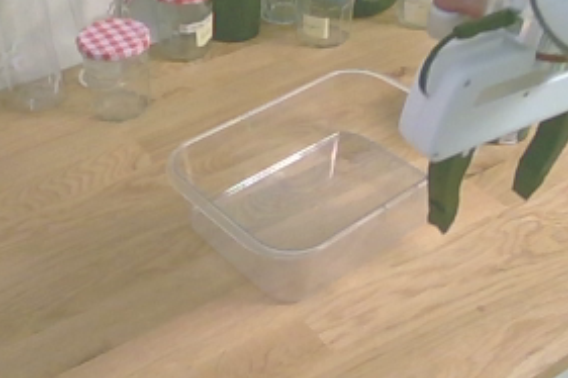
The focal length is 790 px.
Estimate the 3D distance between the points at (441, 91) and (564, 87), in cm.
11.5
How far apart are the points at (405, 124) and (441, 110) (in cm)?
3.6
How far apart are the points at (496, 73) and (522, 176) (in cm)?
17.6
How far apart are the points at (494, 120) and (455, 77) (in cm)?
6.4
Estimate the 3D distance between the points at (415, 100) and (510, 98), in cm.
6.6
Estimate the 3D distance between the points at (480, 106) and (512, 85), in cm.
2.9
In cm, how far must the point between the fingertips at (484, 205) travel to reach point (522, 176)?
4.2
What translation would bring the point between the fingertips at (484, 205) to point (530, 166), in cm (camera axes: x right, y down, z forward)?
3.6, -3.1, -0.2
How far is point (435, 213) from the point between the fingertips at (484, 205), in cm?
4.8
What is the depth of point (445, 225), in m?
0.610
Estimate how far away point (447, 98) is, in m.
0.498
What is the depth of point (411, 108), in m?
0.526
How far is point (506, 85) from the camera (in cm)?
52.1
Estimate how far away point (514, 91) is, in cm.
52.5
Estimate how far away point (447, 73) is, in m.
0.496
